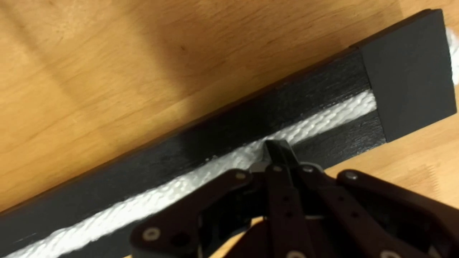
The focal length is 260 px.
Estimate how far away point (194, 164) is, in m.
0.167
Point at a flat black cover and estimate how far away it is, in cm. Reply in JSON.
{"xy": [408, 79], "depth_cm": 15.4}
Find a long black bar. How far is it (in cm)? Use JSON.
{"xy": [229, 133], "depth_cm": 16.1}
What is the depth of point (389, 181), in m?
0.243
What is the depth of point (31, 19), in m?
0.184
